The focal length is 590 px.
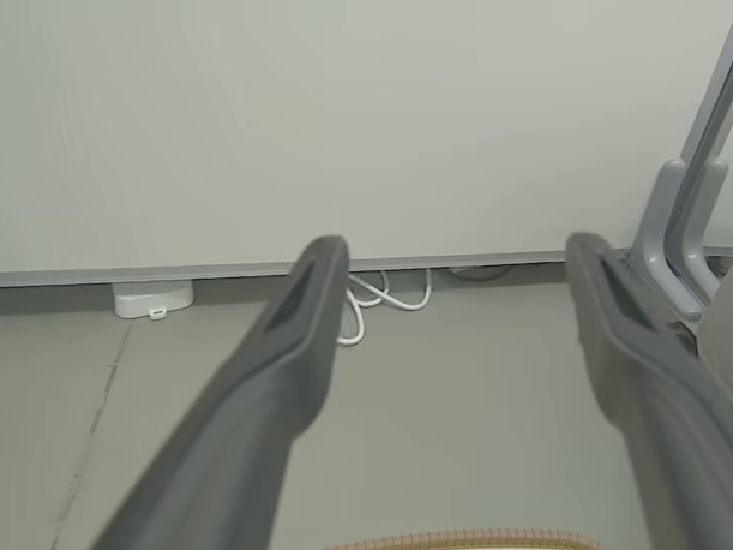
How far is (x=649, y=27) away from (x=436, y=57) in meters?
0.28

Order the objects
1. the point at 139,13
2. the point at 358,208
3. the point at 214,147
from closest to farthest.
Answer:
the point at 139,13 < the point at 214,147 < the point at 358,208

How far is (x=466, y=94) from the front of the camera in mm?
684

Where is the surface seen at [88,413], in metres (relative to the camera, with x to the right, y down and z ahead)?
(-0.292, 0.146, 0.704)

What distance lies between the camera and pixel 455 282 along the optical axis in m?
0.92

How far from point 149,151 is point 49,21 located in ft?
0.52

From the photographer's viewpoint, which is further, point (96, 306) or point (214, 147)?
point (96, 306)

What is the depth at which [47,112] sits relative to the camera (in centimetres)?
64.5

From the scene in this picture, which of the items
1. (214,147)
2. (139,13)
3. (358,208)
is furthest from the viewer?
(358,208)

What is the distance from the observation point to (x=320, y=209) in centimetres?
76.1

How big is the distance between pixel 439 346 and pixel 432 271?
0.543ft

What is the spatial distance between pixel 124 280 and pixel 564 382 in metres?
0.57

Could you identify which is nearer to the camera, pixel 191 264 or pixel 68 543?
pixel 68 543

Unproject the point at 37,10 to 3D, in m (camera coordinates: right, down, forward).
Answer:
(-0.308, -0.250, 0.582)

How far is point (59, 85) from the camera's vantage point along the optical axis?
629 mm

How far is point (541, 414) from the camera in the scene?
0.72 meters

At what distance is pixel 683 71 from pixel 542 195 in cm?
25.2

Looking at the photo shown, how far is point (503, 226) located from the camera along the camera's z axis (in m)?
0.82

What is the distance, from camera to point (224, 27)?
1.994ft

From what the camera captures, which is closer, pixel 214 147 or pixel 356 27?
pixel 356 27

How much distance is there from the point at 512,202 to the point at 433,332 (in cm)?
21.3

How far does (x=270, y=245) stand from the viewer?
0.79 meters

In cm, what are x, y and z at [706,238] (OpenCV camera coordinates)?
(56.8, -5.6, 90.1)
